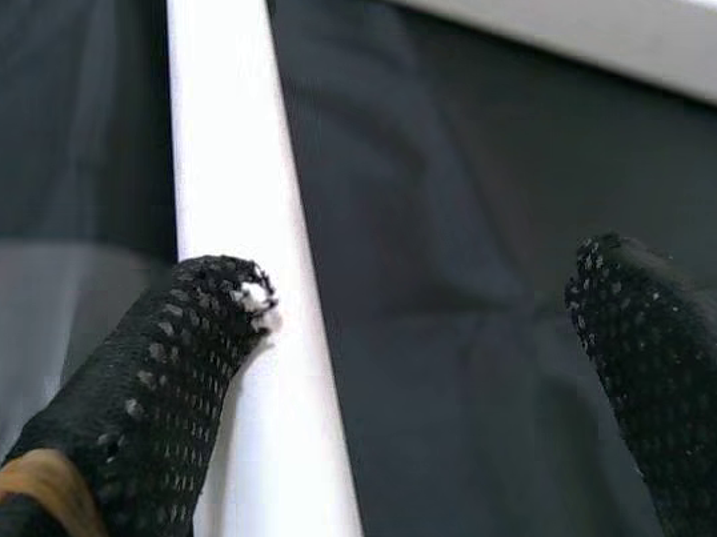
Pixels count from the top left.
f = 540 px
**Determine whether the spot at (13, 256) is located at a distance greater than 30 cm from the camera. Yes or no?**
no

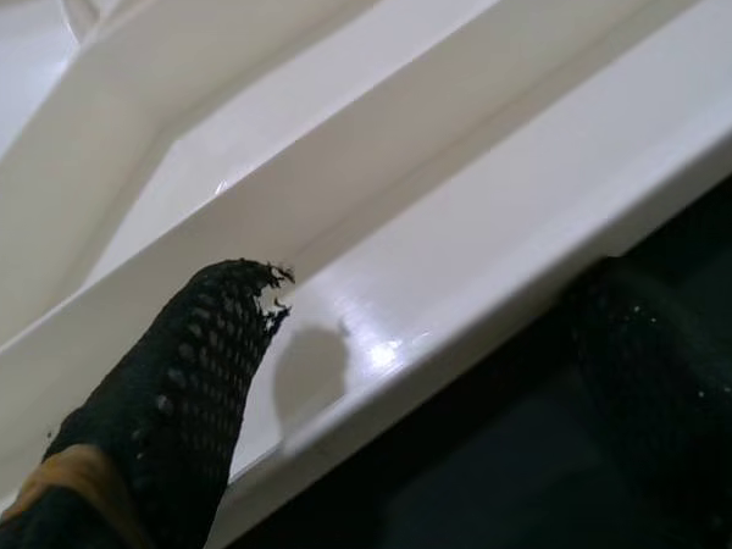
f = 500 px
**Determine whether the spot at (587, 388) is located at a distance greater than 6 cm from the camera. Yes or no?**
yes

